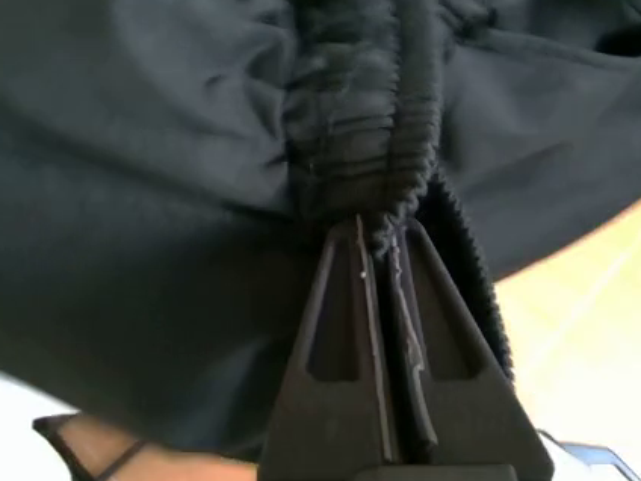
The camera sees point <591, 345> at a depth of 119.7 centimeters.
By my estimate, point <623, 342> is 119.8 centimeters from the camera.
The segment joining point <640, 357> and point <591, 345> has a length of 12.0 centimeters.
As the crow flies, point <551, 344> to point <623, 416> is 22.9 centimeters.
